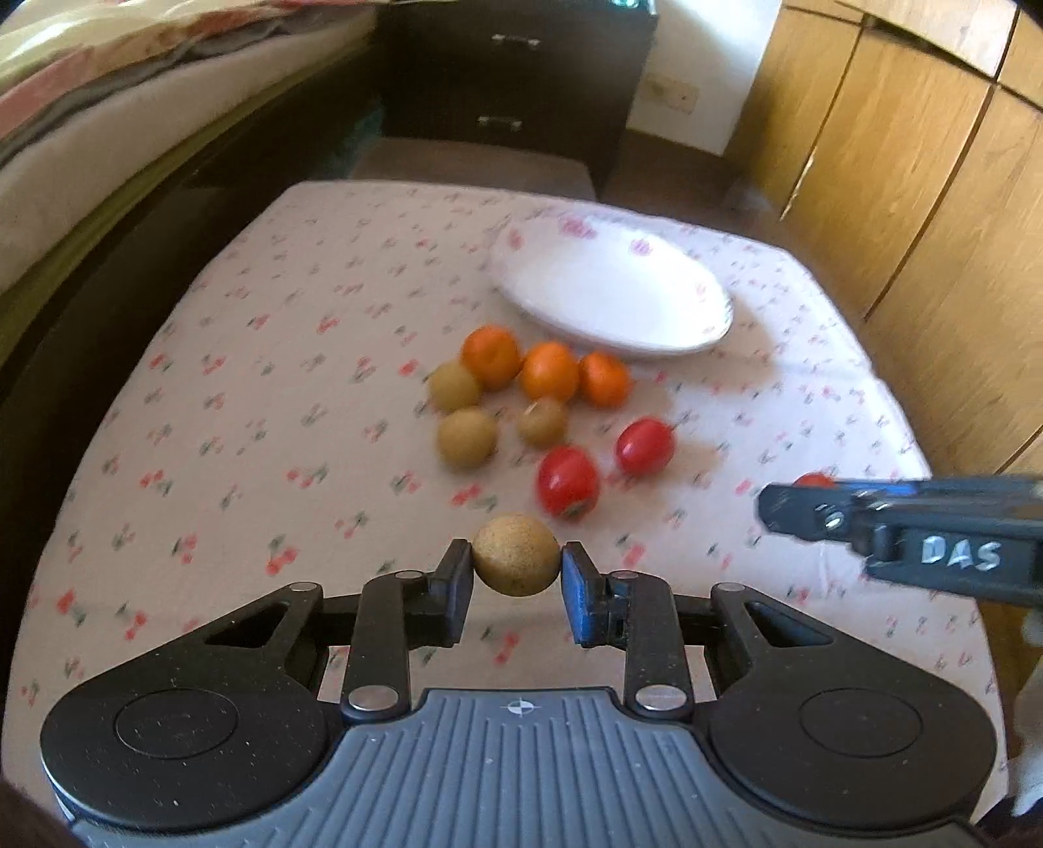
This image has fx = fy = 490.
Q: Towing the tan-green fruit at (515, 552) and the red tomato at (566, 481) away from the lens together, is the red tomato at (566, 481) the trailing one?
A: no
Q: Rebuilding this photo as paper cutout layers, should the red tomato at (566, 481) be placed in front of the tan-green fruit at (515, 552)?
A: no
